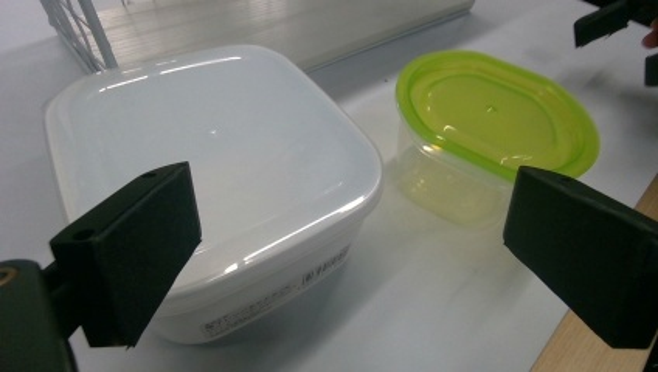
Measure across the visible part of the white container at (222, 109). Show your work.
Actual size ≈ 13.1 cm
Opposite edges: (134, 68), (303, 290)
Size in pixels = √((303 - 134)² + (290 - 68)²) = 279 px
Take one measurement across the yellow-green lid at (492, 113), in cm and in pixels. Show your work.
Actual size ≈ 10.4 cm
Opposite edges: (400, 74), (594, 157)
Size in pixels = √((594 - 400)² + (157 - 74)²) = 211 px
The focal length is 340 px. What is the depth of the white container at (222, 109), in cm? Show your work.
Depth = focal length × actual size / size in pixels = 340 × 13.1 / 279 = 16.0 cm
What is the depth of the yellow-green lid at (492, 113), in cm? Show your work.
Depth = focal length × actual size / size in pixels = 340 × 10.4 / 211 = 16.8 cm
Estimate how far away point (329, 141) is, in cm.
14.4
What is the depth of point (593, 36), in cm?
30.3
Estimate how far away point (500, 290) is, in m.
0.18
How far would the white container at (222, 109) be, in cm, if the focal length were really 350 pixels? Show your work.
Depth = focal length × actual size / size in pixels = 350 × 13.1 / 279 = 16.4 cm
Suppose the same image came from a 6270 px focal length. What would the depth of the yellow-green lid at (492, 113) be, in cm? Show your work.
Depth = focal length × actual size / size in pixels = 6270 × 10.4 / 211 = 309.0 cm
